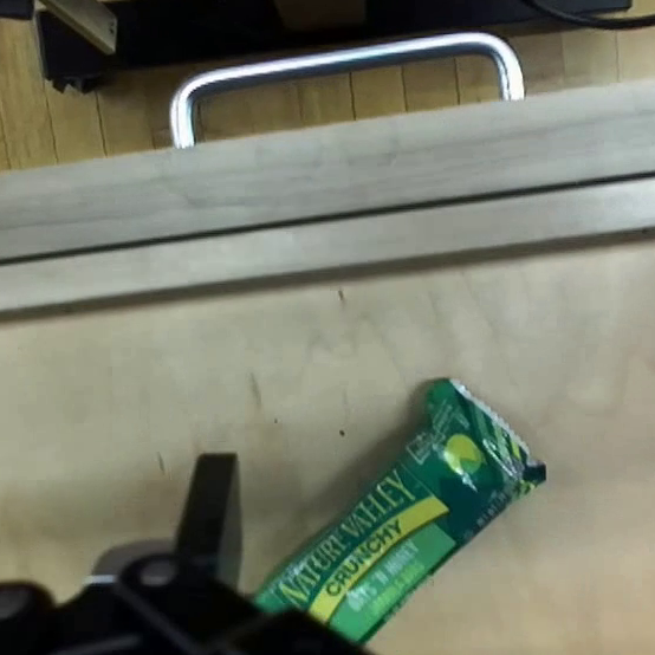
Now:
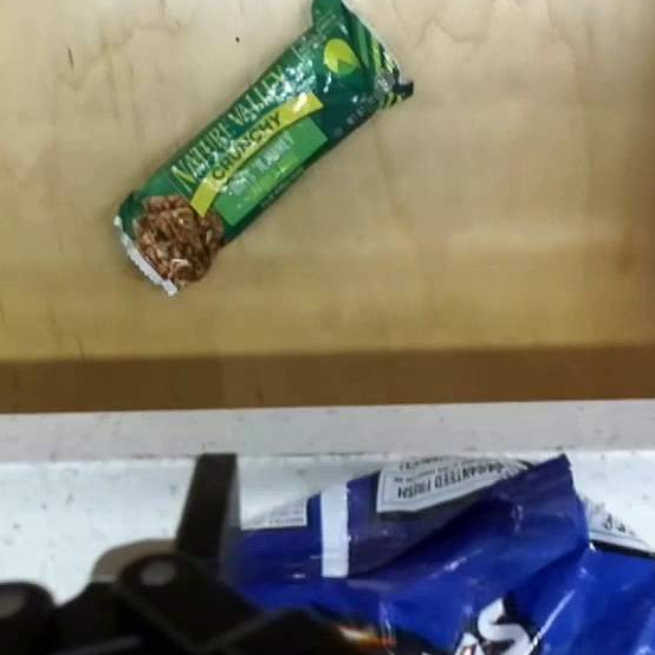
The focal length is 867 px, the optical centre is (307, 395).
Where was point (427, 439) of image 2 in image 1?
out of view
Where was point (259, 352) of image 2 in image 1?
out of view
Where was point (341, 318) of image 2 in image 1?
out of view
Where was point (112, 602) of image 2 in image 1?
on the gripper
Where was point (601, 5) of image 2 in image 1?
out of view
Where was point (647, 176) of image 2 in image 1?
out of view
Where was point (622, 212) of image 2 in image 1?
out of view
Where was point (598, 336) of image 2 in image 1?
out of view
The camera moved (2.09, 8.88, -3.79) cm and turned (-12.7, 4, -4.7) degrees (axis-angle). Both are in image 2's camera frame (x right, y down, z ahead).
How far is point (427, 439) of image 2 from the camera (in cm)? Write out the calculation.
Same point in image 1: out of view, so can't triangulate
Depth ~ 26.1 cm
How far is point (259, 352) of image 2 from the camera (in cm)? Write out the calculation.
Same point in image 1: out of view, so can't triangulate
Depth ~ 40.3 cm
